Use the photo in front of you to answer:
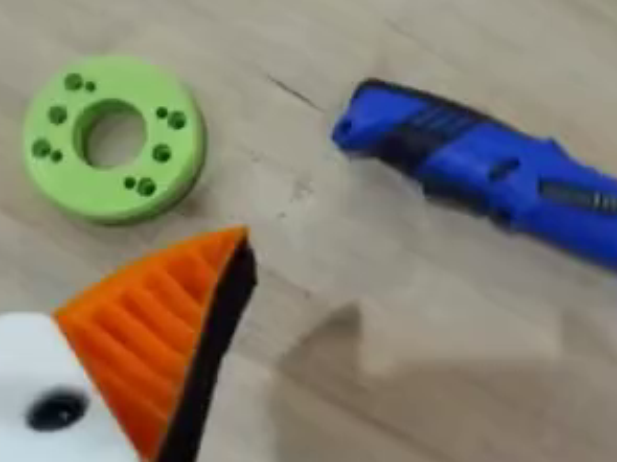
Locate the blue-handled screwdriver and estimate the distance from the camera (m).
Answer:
(517, 180), 0.376 m

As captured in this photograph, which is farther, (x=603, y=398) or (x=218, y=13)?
(x=218, y=13)

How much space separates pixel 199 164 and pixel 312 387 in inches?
5.26

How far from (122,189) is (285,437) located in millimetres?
152

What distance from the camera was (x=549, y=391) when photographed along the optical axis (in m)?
0.397

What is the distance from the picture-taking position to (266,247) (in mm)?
418

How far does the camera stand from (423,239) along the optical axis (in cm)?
41.5

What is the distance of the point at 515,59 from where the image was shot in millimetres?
432

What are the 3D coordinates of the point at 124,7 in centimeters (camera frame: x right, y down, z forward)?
(-10.3, -12.7, 44.6)

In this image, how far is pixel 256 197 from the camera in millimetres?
424

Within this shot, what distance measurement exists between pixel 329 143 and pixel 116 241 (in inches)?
4.91

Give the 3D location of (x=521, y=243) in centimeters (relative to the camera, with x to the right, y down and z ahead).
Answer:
(11.8, 0.7, 41.2)

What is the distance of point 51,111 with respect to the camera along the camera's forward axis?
1.369 ft

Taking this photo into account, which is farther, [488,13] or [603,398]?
[488,13]

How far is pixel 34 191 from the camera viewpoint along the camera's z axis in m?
0.430

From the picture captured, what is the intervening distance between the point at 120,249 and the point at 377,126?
0.151 metres

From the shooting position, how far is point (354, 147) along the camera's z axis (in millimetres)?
399

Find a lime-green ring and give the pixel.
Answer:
[113, 139]
